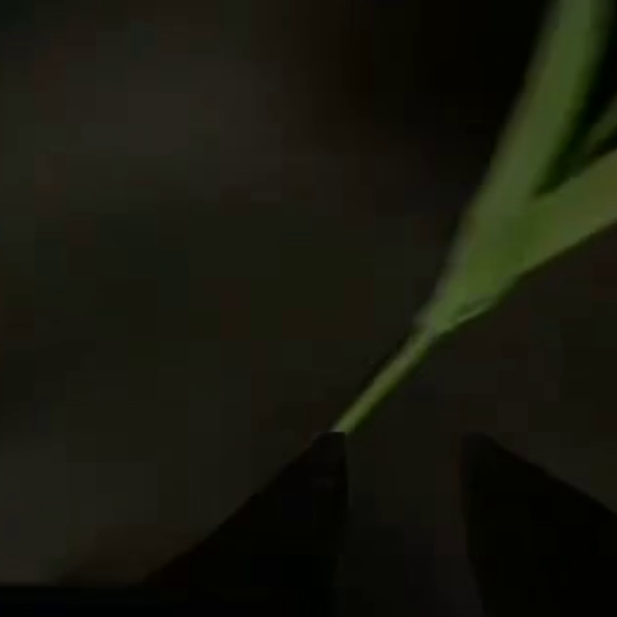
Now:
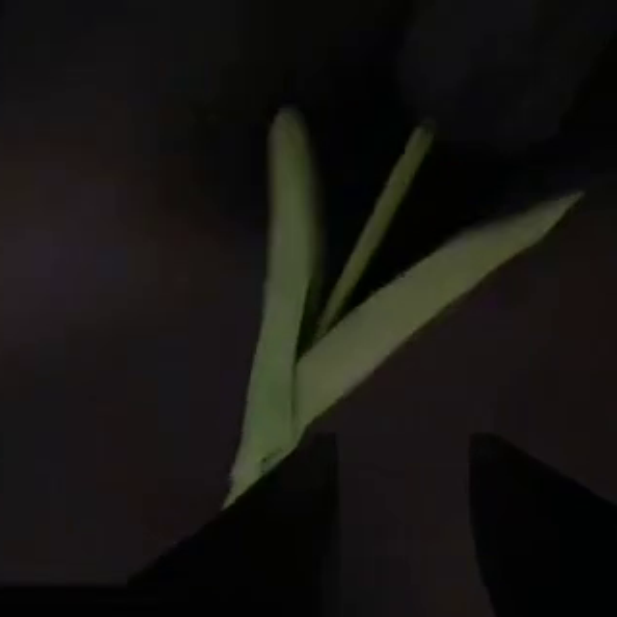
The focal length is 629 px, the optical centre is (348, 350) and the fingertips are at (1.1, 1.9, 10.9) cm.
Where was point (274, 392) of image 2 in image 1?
[502, 228]
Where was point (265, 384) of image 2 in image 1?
[493, 217]
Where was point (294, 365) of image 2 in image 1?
[531, 203]
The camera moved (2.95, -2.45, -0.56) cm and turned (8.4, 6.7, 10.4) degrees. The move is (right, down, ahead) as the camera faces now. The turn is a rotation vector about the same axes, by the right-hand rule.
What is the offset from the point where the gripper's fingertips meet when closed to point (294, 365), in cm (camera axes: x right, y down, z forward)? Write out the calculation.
Same point in image 1: (531, 203)
Lens distortion: small
Corrected for the turn = (531, 203) rotated by (-8.4, -6.7, -10.4) degrees = (430, 277)
Shift in x = 430 - 294 = 136 px
Pixels from centre = 430 - 348 = 82 px
Depth = (focal length × move right - pixels from centre × move ahead) / shift = (629 × 2.95 - 82 × (-0.56)) / 136 = (1855.55 - (-45.92)) / 136 = 1901.47 / 136 = 14.0 cm
Right of the camera = (x - centre x) × depth / focal length = (294 - 348) × 14.0 / 629 = -1.2 cm
Down from the camera = (y - centre y) × depth / focal length = (365 - 350) × 14.0 / 629 = 0.3 cm
Offset = (right, down, depth) - fingertips = (-1.2, 0.3, 14.0) - (1.1, 1.9, 10.9) = (-2.3, -1.6, 3.1) cm
Between the fingers? no
